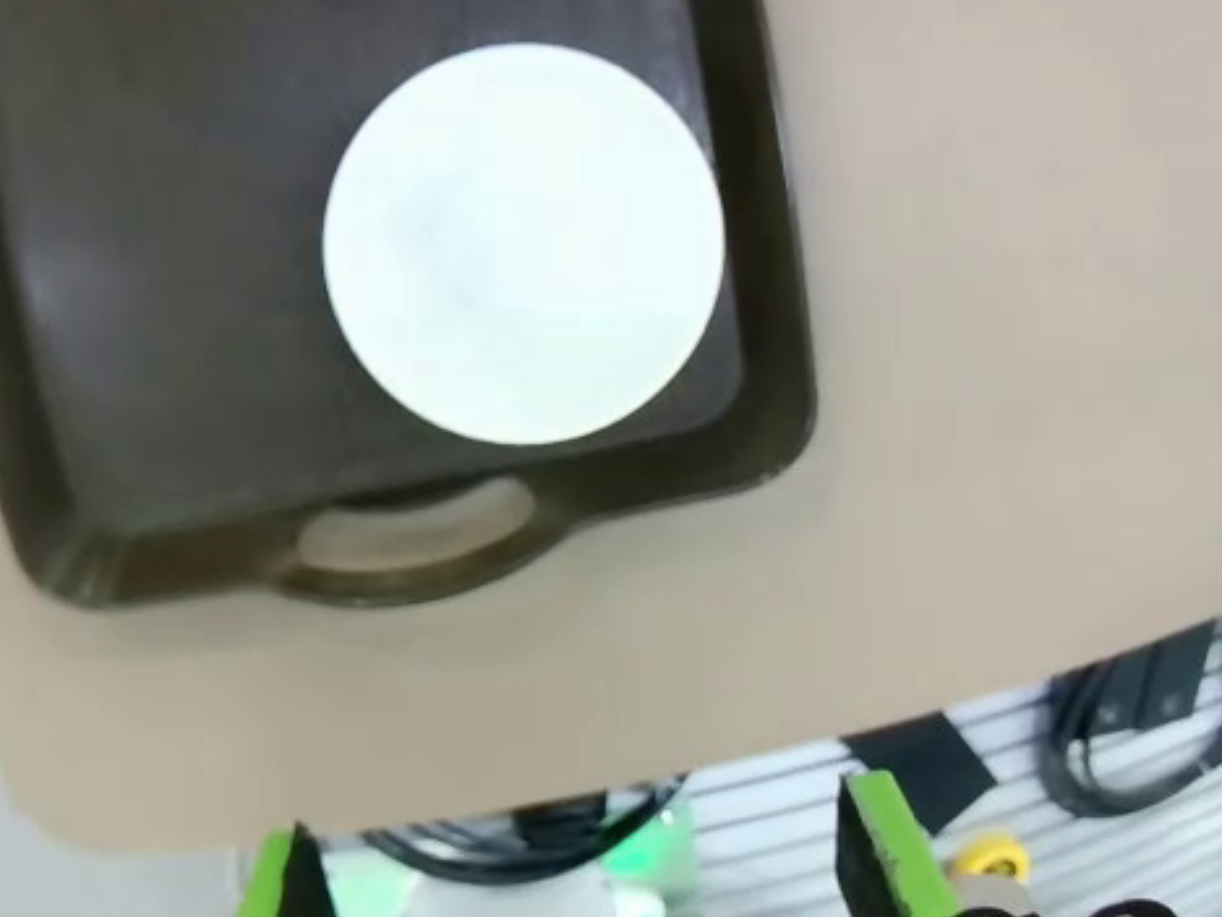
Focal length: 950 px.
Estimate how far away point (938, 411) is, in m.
0.34
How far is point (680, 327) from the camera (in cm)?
26.9
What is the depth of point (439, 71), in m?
0.24
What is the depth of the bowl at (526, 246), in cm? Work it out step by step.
Physical size ≈ 11.4 cm
Opposite edges: (322, 245), (724, 245)
Apparent size = 724 − 322 = 402 px
Distance from the camera = focal length × physical size / apparent size = 950 × 11.4 / 402 = 26.9 cm
